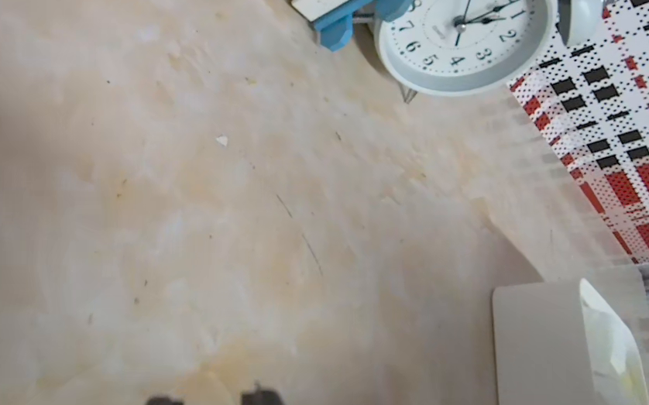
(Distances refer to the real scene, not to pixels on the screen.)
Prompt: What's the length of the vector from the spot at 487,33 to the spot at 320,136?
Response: About 13.1 centimeters, straight-line.

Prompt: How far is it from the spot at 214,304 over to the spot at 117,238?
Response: Roughly 5.2 centimeters in a straight line.

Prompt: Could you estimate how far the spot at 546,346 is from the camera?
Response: About 41.0 centimeters from the camera.

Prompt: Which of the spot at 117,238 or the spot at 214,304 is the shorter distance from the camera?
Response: That would be the spot at 117,238.

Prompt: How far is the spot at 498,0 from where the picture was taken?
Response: Maybe 33.4 centimeters.

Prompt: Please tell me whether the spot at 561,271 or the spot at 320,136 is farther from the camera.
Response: The spot at 561,271, it's more distant.

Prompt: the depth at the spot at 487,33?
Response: Its depth is about 35.3 centimeters.

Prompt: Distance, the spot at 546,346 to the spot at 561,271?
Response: Roughly 22.5 centimeters in a straight line.

